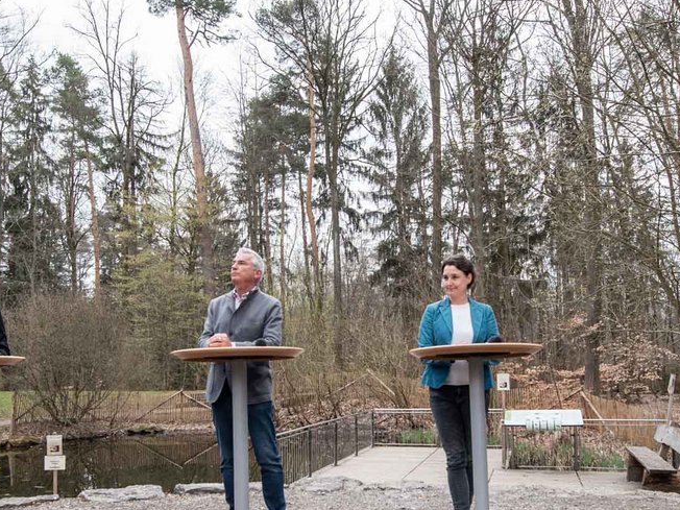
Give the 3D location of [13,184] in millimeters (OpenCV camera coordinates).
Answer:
(-11145, -2374, 24087)

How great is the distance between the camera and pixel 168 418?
18.1 meters

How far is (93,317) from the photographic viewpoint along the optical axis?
16.7 metres

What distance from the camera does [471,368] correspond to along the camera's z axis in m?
3.33

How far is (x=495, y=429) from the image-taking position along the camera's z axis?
10.4m

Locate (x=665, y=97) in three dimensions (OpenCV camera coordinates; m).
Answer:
(2.54, -1.22, 5.55)

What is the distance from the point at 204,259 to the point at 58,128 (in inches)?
404

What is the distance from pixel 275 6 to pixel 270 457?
1683 cm

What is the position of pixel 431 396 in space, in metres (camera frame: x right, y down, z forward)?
(0.48, 0.75, 3.63)

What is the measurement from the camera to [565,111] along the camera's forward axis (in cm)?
637

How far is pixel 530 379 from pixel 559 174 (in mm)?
7109

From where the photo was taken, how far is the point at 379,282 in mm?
20904

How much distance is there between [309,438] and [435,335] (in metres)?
4.74

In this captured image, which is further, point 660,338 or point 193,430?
point 193,430

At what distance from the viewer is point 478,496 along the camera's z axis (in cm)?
325

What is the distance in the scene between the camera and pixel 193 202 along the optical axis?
2010 cm

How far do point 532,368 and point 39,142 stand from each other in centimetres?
1827

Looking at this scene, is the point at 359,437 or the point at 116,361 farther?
the point at 116,361

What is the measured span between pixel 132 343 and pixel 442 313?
53.2 ft

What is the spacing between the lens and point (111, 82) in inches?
905

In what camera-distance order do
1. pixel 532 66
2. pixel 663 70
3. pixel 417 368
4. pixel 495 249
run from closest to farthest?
pixel 663 70
pixel 532 66
pixel 417 368
pixel 495 249

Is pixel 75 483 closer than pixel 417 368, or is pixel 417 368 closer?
pixel 75 483

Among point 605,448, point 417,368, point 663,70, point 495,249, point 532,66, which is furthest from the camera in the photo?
point 495,249
